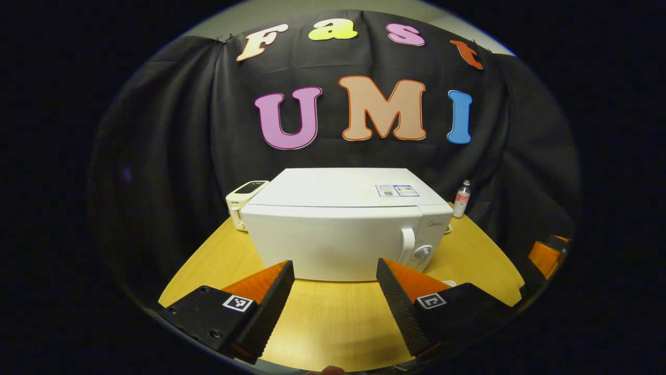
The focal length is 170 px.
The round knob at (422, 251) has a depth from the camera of 28.0 centimeters.
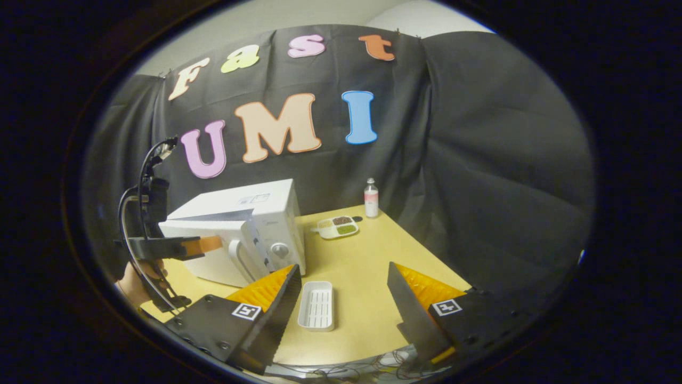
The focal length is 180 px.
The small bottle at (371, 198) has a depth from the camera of 72.5 centimeters.
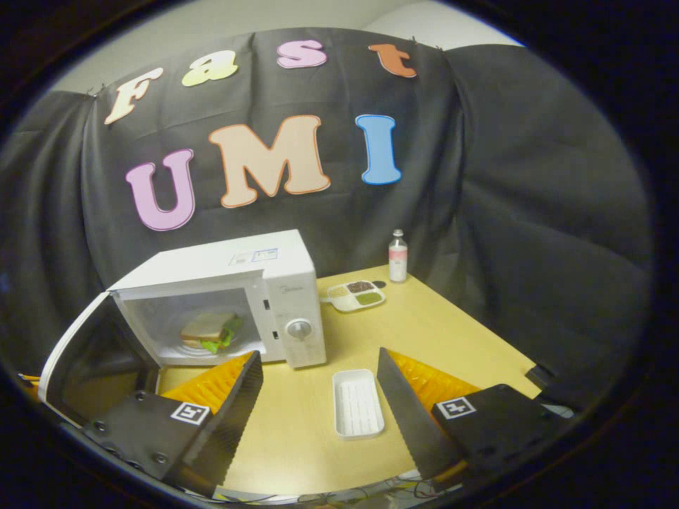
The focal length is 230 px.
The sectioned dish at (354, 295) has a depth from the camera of 68.2 centimeters.
